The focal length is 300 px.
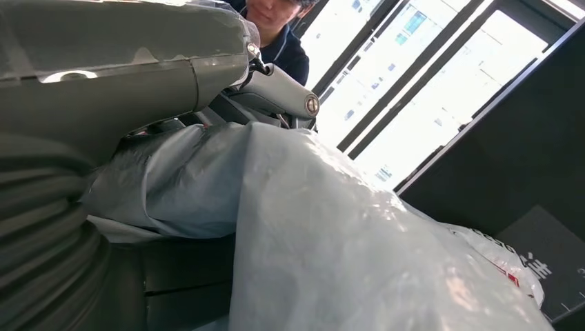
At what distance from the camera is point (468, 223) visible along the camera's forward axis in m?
0.152
